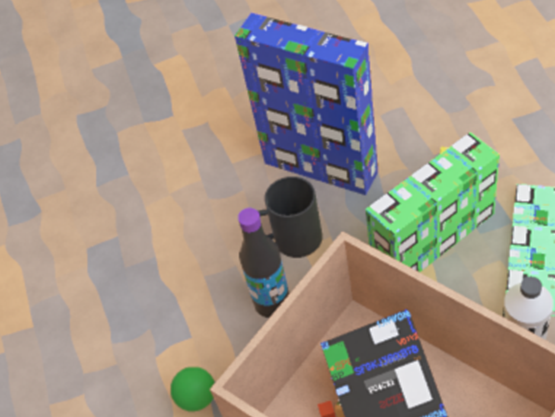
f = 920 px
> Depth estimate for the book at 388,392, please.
1.25 m.
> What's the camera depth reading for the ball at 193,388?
1.34 m.
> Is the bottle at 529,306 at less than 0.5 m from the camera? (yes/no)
No.
